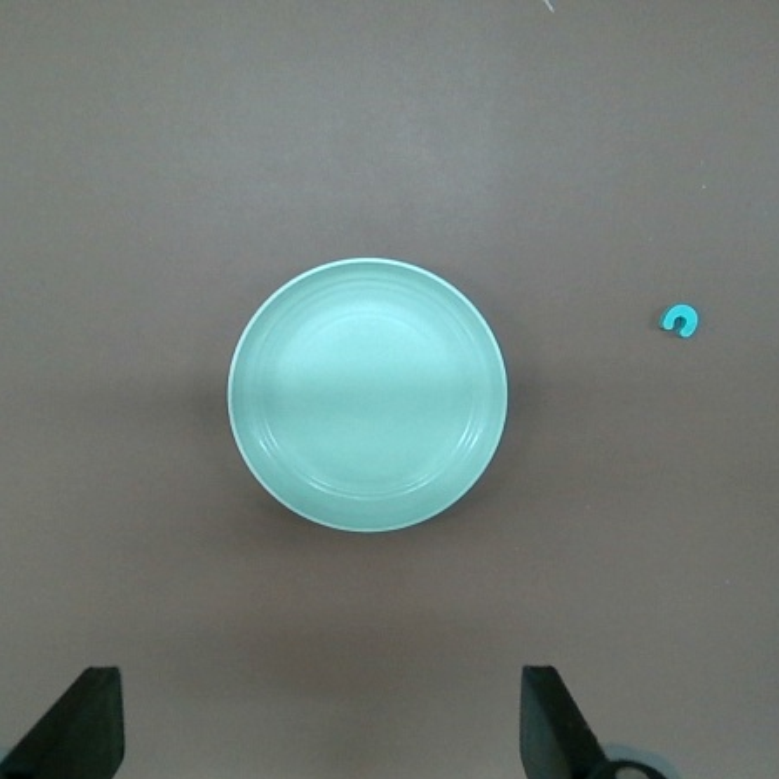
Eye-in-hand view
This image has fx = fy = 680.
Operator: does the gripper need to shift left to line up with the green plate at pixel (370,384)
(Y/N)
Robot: N
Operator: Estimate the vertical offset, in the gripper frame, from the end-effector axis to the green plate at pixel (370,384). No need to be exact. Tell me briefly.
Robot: Move the gripper 6 cm up.
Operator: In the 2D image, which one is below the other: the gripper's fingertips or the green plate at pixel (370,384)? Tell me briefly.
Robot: In the 2D image, the gripper's fingertips are below the green plate at pixel (370,384).
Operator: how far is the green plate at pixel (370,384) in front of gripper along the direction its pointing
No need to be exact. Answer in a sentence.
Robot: Projected onto the approach axis, the distance from the fingertips to the green plate at pixel (370,384) comes to 34 cm.
